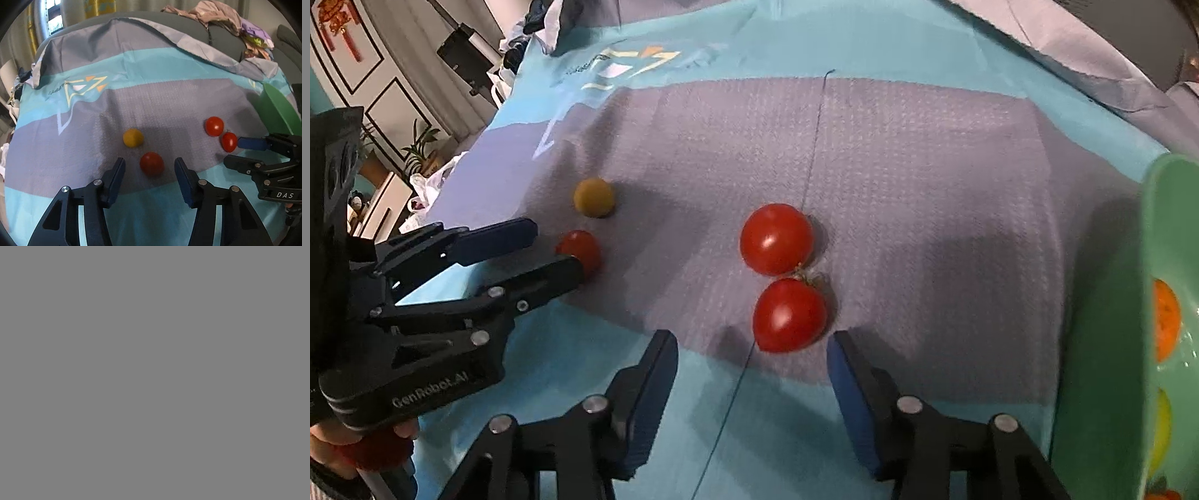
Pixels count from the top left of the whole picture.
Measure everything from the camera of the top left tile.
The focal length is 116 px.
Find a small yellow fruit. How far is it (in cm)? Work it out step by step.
Location: (133, 137)
Endpoints: (123, 139), (143, 135)
Apparent span = √((143 - 123)² + (139 - 135)²) = 20 px
Actual span ≈ 2.7 cm
Distance from the camera = focal length × actual span / apparent span = 116 × 2.7 / 20 = 15.7 cm
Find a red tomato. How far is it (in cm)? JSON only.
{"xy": [151, 163], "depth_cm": 12.3}
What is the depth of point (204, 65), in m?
0.322
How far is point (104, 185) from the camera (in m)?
0.073
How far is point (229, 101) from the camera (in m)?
0.193
